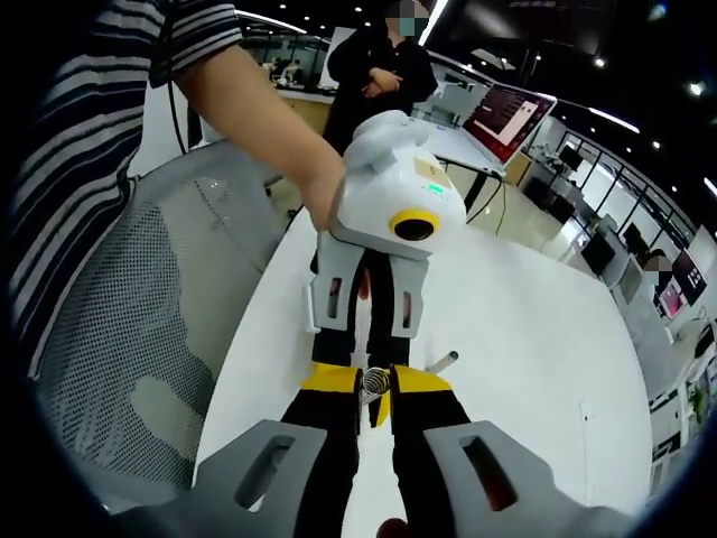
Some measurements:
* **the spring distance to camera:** 12.1 cm
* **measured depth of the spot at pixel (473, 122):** 60.4 cm
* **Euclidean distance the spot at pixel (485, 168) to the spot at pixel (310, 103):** 186.3 cm
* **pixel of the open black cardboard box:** no open black cardboard box visible
